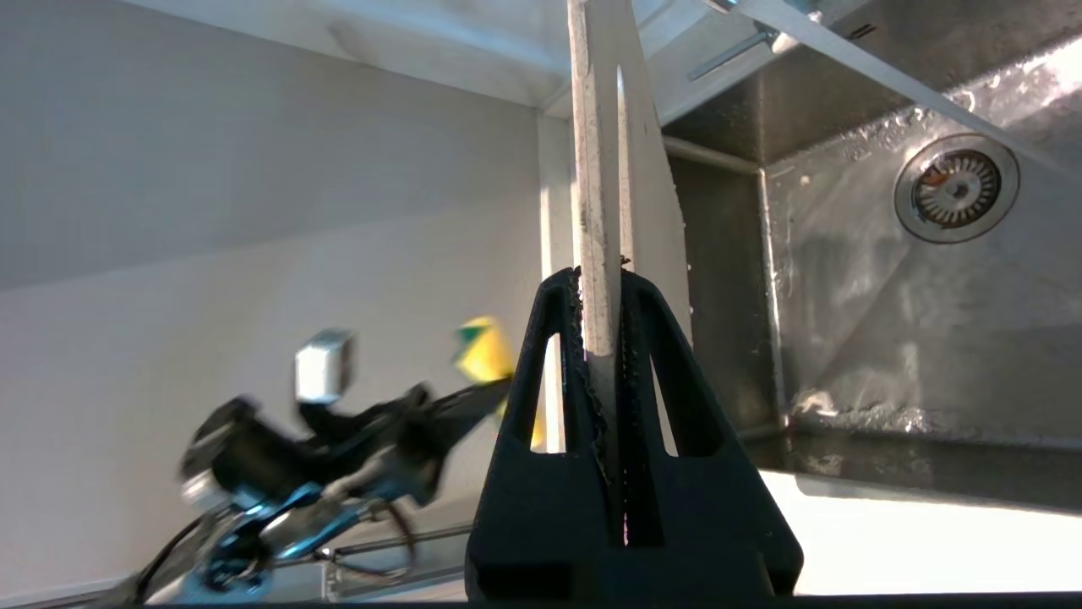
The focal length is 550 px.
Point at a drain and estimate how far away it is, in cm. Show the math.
Pixel: (956, 191)
Edge pixels: (956, 135), (956, 242)
Size in pixels = 242 - 135 = 107 px
Physical size ≈ 11.4 cm
Distance from the camera = focal length * physical size / size in pixels = 550 * 11.4 / 107 = 58.6 cm
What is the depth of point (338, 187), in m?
0.66
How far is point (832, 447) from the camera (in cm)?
60.5
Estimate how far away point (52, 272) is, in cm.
51.0
